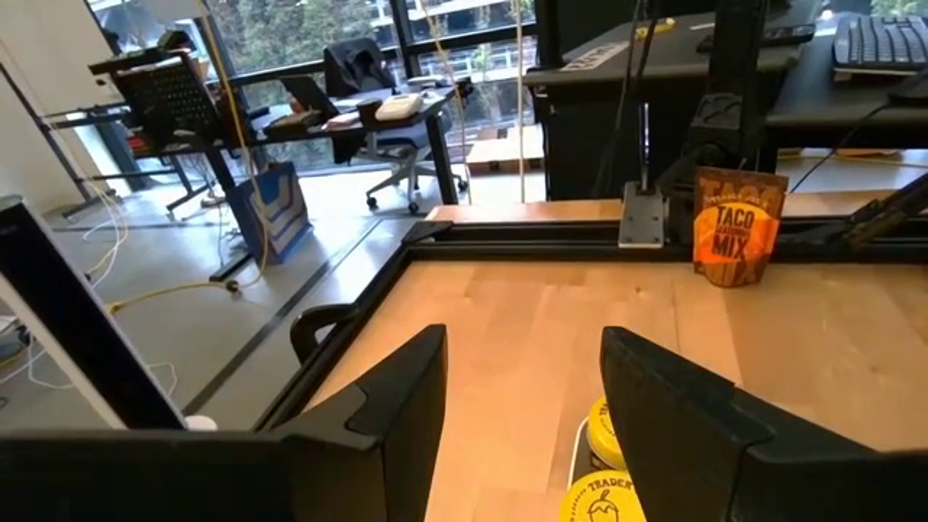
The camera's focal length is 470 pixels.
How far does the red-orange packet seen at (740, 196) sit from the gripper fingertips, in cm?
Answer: 42.4 centimeters.
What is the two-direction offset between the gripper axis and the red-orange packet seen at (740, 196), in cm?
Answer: Right 24.7 centimeters and down 3.4 centimeters.
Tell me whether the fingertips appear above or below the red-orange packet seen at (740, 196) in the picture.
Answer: Below.
